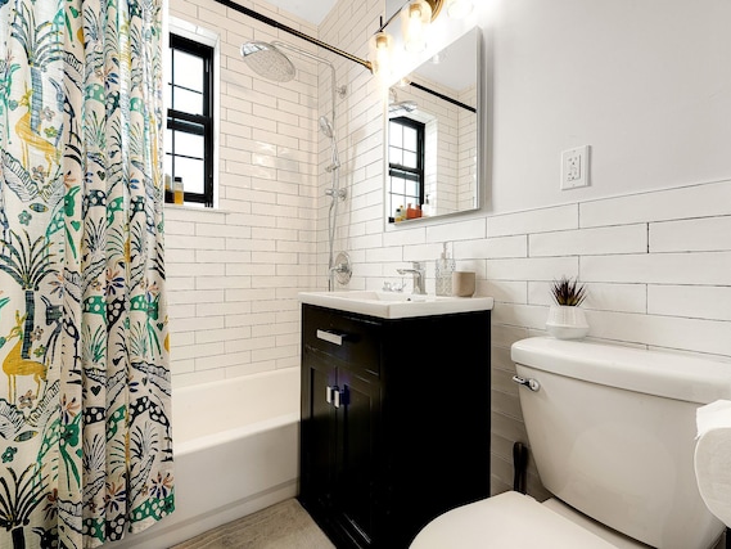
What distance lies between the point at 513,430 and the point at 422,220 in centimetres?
92

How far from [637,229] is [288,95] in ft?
7.25

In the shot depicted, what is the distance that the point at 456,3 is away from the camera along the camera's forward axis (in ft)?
4.46

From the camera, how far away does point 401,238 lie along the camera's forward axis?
1746 millimetres

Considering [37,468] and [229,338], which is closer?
[37,468]

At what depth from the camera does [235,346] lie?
2226mm

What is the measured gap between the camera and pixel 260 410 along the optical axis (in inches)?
87.3

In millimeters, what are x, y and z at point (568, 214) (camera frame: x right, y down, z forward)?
(622, -186, 1073)

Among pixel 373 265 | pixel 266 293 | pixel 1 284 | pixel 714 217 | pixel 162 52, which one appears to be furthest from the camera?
pixel 266 293

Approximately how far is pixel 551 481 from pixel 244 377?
1.81 m

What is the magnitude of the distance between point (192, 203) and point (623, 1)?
87.0 inches

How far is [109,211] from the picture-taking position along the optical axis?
119 centimetres

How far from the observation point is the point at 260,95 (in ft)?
7.47

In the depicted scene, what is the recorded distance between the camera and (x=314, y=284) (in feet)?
8.24

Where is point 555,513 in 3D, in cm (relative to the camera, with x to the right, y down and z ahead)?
(46, 57, 84)

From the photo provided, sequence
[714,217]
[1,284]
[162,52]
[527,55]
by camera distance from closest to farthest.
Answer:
[714,217] < [1,284] < [527,55] < [162,52]

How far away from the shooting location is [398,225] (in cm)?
176

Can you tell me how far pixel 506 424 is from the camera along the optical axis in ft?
4.14

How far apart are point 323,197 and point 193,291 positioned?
103 cm

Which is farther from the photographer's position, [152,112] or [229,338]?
[229,338]

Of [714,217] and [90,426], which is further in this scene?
[90,426]

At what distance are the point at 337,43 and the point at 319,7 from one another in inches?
10.4

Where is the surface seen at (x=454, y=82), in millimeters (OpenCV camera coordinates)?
(358, -773, 1419)
